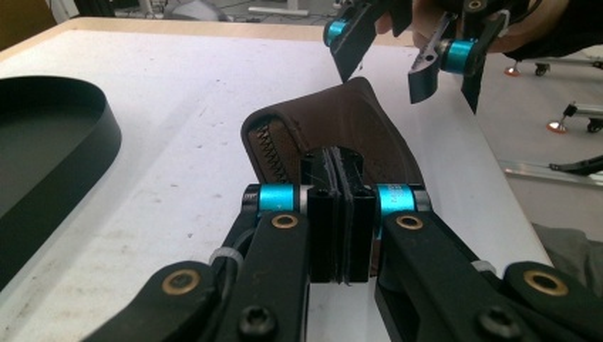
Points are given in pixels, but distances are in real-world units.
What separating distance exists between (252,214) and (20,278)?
6.14 inches

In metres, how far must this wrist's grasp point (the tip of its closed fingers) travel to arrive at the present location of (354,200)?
0.032

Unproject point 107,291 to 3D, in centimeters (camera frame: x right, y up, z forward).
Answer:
(-9.7, -6.0, 15.3)

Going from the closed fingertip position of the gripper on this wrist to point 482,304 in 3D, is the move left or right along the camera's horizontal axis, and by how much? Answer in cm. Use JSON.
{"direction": "right", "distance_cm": 2.0}

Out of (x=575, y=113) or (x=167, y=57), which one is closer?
(x=167, y=57)

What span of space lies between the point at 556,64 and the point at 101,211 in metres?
2.402

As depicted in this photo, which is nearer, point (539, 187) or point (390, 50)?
point (390, 50)

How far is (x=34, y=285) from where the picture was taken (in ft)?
0.509

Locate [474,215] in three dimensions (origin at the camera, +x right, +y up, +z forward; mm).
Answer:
(107, -28, 190)

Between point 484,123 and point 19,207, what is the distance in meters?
1.577

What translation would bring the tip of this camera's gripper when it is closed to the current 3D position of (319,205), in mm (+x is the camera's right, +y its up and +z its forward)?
(-5, -2, -29)

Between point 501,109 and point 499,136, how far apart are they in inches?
9.39

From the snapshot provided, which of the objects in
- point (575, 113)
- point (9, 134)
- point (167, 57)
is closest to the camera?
point (9, 134)

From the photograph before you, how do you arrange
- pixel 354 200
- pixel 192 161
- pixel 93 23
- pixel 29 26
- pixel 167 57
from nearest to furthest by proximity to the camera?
pixel 354 200
pixel 192 161
pixel 167 57
pixel 93 23
pixel 29 26

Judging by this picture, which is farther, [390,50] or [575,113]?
[575,113]

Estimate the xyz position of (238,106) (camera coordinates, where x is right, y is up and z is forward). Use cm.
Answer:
(-5.7, 5.8, 27.8)

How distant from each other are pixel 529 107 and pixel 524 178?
1.783ft

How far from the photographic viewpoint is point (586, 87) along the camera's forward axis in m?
1.621

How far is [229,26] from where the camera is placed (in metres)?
0.465

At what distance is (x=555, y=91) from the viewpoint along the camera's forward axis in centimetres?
158.6

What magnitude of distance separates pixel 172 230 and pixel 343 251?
0.419 feet

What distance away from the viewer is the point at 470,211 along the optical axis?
19.2cm

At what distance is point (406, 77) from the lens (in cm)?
32.3

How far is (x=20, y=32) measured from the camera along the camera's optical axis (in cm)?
184.8

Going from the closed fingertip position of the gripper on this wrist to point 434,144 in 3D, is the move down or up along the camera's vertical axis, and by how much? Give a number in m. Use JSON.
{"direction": "up", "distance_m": 0.028}

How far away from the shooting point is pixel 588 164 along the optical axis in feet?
3.688

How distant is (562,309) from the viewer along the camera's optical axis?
5.1cm
